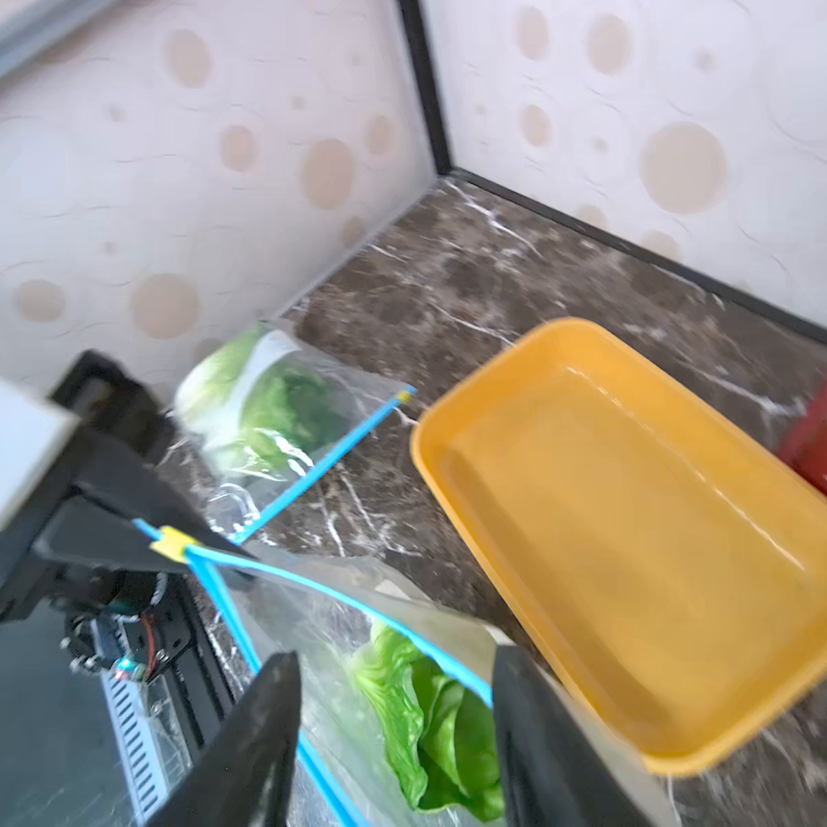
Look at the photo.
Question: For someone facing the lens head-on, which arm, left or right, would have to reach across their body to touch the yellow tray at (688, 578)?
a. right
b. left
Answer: a

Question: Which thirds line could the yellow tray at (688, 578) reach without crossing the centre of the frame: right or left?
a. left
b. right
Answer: b

